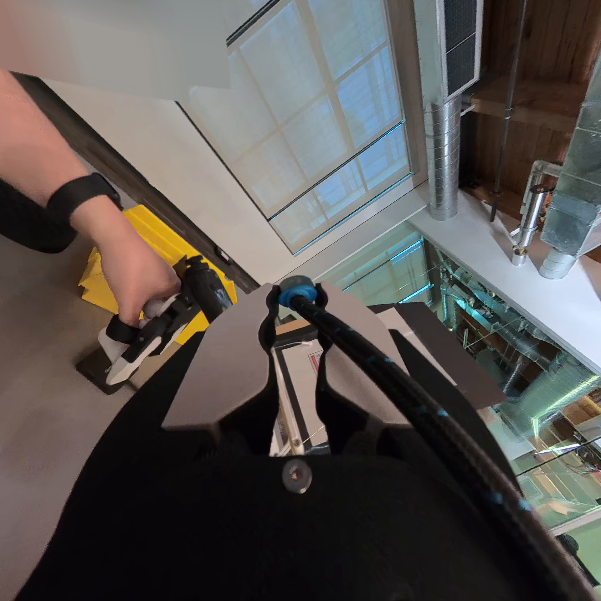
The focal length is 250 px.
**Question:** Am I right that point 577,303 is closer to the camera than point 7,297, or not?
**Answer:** No

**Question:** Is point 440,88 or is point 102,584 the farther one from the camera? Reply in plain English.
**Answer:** Comparing how far point 440,88 and point 102,584 are from the camera, the farther is point 440,88.

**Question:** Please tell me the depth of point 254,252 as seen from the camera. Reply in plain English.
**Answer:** Seen from the camera, point 254,252 lies at a depth of 3.55 metres.

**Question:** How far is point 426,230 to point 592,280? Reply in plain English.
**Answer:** Point 426,230 and point 592,280 are 1.64 metres apart.

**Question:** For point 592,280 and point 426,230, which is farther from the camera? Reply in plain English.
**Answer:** In terms of distance to the camera, between point 592,280 and point 426,230 the larger belongs to point 426,230.

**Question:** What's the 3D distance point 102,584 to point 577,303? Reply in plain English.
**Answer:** Taking depth into account, point 102,584 and point 577,303 are 3.34 metres apart.

